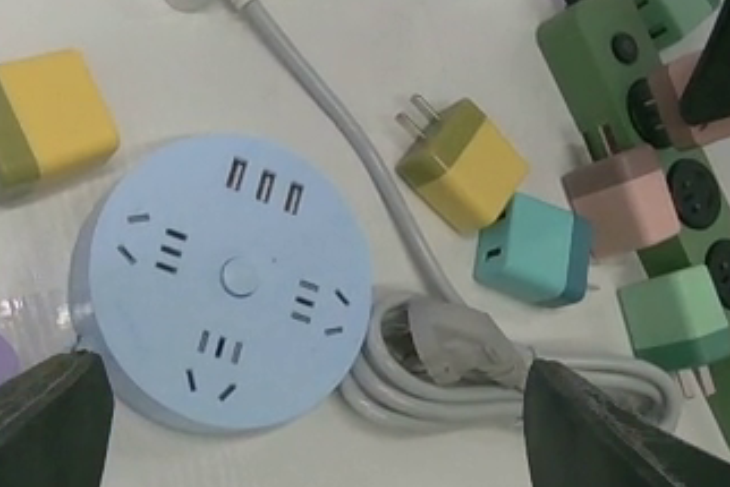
Q1. In the image, does the gripper appear to the left of the round blue socket hub at (225, 286)? True or false?
A1. False

Q2. To place the round blue socket hub at (225, 286) at the yellow plug at (28, 127), which direction across the image would it travel, left or right?
A2. Left

Q3. relative to the round blue socket hub at (225, 286), is the yellow plug at (28, 127) down or up in the photo
A3. Up

